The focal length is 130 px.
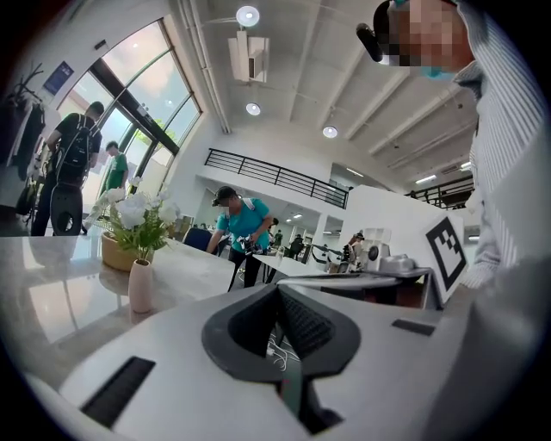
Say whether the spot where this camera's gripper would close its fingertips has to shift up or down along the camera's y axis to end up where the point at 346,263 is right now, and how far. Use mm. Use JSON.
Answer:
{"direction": "down", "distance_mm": 938}

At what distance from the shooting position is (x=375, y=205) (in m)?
3.262

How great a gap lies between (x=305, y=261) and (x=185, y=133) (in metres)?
5.899

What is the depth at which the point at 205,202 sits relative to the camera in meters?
5.927

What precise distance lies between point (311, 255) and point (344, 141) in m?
5.596

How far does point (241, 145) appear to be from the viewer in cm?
492.6

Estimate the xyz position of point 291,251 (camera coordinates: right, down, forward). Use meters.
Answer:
(0.497, 0.959, 3.711)

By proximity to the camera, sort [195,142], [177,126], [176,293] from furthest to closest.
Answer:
1. [195,142]
2. [177,126]
3. [176,293]

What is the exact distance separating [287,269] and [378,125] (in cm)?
658.5

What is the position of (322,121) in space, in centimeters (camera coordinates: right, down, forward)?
(203.8, -415.2, 455.8)

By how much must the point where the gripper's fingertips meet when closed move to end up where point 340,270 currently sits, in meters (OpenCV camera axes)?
(1.483, 1.114, 2.518)

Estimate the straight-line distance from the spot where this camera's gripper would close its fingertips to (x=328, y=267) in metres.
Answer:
4.334

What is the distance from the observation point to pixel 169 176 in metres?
3.285

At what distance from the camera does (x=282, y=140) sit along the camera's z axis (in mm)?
5058

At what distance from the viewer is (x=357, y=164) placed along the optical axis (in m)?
5.317

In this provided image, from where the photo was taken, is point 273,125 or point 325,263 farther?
point 273,125

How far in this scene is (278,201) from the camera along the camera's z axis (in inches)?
201.14

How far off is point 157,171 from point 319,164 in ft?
19.416

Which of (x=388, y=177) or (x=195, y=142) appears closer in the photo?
(x=195, y=142)

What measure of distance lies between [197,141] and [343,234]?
6.316m

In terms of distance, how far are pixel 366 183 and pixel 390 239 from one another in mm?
4700

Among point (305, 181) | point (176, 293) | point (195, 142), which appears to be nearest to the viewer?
point (176, 293)

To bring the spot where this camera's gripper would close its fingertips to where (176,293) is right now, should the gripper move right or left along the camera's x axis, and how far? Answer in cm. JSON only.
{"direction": "left", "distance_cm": 31.8}

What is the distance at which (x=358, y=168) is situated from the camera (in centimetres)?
531.2

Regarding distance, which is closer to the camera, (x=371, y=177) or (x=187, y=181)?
(x=187, y=181)

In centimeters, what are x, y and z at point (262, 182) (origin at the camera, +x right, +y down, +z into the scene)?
(-46.3, -140.0, 474.4)

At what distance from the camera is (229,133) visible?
16.141 feet
